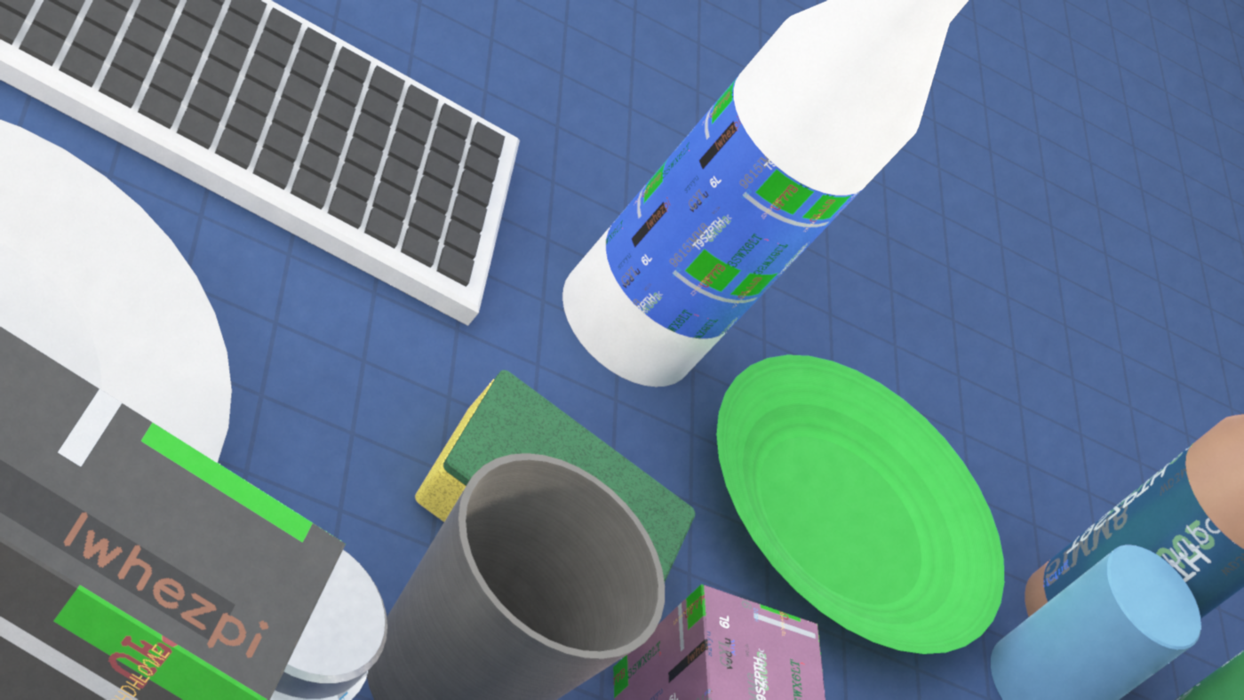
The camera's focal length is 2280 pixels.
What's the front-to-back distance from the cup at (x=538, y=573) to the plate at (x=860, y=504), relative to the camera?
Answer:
Looks like 215 mm.
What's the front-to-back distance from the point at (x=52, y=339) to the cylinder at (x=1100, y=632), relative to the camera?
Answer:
Looks like 147 mm.
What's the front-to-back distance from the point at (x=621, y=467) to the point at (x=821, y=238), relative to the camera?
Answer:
Looks like 249 mm.
